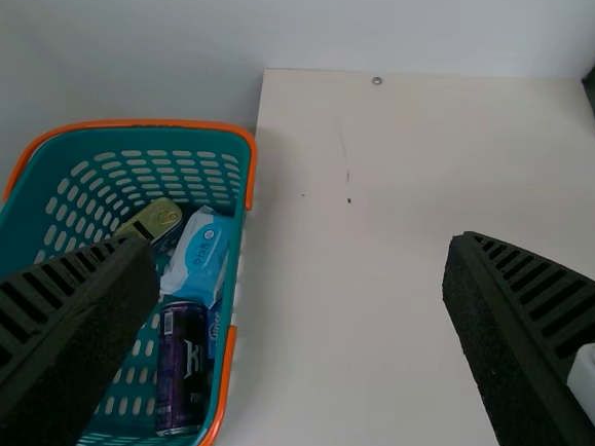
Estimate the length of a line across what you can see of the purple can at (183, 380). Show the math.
Physical size ≈ 15.5 cm
Edges: (180, 434), (188, 301)
Size in the image = √((188 - 180)² + (434 - 301)²) = 133 px
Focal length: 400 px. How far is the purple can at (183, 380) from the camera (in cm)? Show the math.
Depth = focal length × physical size / size in the image = 400 × 15.5 / 133 = 46.6 cm
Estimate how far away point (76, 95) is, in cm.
65.3
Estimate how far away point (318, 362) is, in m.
0.42
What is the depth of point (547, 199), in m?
0.51
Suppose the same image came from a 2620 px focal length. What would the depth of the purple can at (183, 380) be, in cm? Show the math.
Depth = focal length × physical size / size in the image = 2620 × 15.5 / 133 = 305.3 cm
